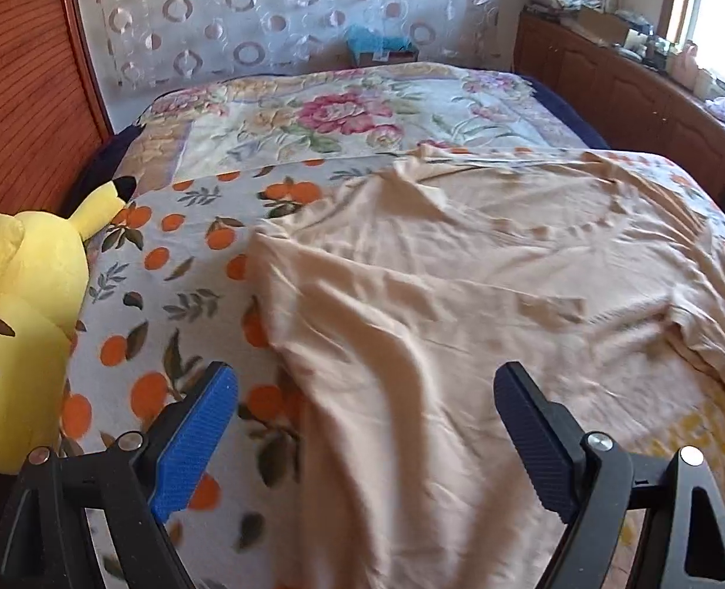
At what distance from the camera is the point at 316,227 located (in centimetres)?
23.0

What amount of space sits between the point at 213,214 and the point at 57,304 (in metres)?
0.326

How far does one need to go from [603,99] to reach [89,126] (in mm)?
2016

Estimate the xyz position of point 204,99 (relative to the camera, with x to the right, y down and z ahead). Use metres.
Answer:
(-0.502, -0.608, 0.948)

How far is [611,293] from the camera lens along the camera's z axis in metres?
0.207

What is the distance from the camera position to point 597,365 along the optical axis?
176 millimetres

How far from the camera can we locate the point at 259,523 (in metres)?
0.135

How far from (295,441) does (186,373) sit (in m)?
0.071

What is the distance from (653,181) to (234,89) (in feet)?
3.817

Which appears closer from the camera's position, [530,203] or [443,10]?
[530,203]

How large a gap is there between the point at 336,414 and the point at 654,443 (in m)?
0.179

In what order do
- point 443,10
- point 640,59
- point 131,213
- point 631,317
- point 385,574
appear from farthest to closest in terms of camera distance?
point 443,10 → point 640,59 → point 131,213 → point 631,317 → point 385,574

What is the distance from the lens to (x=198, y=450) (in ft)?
0.273

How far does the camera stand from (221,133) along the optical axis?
822 millimetres

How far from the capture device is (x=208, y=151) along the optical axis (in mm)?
743

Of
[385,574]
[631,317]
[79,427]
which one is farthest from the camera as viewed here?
[631,317]

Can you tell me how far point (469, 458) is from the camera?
0.148m

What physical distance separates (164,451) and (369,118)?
0.963 meters

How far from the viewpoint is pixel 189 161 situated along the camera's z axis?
2.270 feet

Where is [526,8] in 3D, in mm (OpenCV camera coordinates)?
(969, -1662, 1479)

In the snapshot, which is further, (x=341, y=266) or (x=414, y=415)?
(x=341, y=266)

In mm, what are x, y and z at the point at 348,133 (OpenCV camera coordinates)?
(-34, -395, 832)
